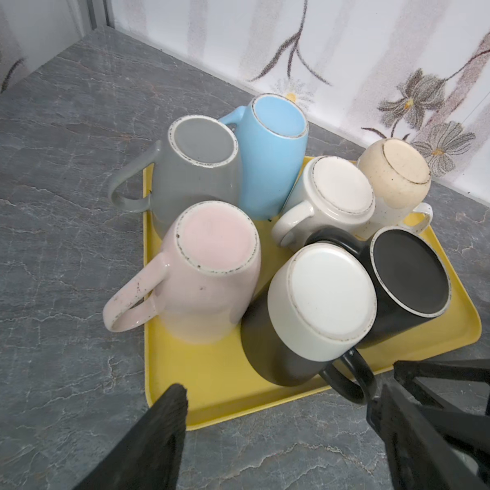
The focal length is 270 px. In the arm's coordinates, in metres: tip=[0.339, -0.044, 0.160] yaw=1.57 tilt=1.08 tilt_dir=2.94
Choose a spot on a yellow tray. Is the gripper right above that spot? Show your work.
Yellow tray: at (228, 392)
Spot straight below the gripper: (218, 417)
Gap right in the image ~ 0.008 m
Gap up in the image ~ 0.018 m
Image right, in the arm's axes = (cos(yaw), sin(yaw)) = (cos(1.57), sin(1.57)) = (0.001, 1.000)
Image up, in the arm's axes = (-sin(yaw), cos(yaw)) = (-1.000, 0.001)
Move = gap right * image right + gap up * image up = 0.008 * (0.001, 1.000) + 0.018 * (-1.000, 0.001) = (-0.018, 0.008) m
Goal = tip + move = (0.339, -0.044) + (-0.018, 0.008) = (0.321, -0.036) m
Length of the move = sqrt((-0.018)**2 + 0.008**2) = 0.01970 m
Lined up (within 0.02 m)? 0.01970 < 0.02, so yes
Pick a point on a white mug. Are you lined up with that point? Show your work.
White mug: at (332, 194)
Spot straight below the gripper: (218, 417)
Gap right in the image ~ 0.076 m
Gap up in the image ~ 0.170 m
Image right, in the arm's axes = (cos(yaw), sin(yaw)) = (cos(1.57), sin(1.57)) = (0.001, 1.000)
Image up, in the arm's axes = (-sin(yaw), cos(yaw)) = (-1.000, 0.001)
Move = gap right * image right + gap up * image up = 0.076 * (0.001, 1.000) + 0.170 * (-1.000, 0.001) = (-0.170, 0.076) m
Goal = tip + move = (0.339, -0.044) + (-0.170, 0.076) = (0.169, 0.032) m
Length of the move = sqrt((-0.170)**2 + 0.076**2) = 0.186 m
Lined up (within 0.02 m)? 0.186 >= 0.02, so no
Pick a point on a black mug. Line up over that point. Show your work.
Black mug: at (400, 261)
Spot straight below the gripper: (218, 417)
Gap right in the image ~ 0.126 m
Gap up in the image ~ 0.104 m
Image right, in the arm's axes = (cos(yaw), sin(yaw)) = (cos(1.57), sin(1.57)) = (0.001, 1.000)
Image up, in the arm's axes = (-sin(yaw), cos(yaw)) = (-1.000, 0.001)
Move = gap right * image right + gap up * image up = 0.126 * (0.001, 1.000) + 0.104 * (-1.000, 0.001) = (-0.104, 0.126) m
Goal = tip + move = (0.339, -0.044) + (-0.104, 0.126) = (0.235, 0.082) m
Length of the move = sqrt((-0.104)**2 + 0.126**2) = 0.163 m
Lined up before the move (within 0.02 m)? 0.163 >= 0.02, so no
